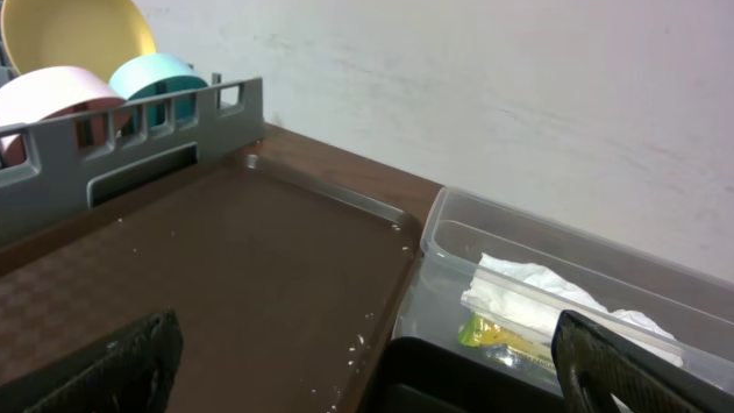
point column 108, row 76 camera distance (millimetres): 485
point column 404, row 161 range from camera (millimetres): 632
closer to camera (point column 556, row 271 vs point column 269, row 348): point column 269, row 348
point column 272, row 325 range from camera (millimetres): 300
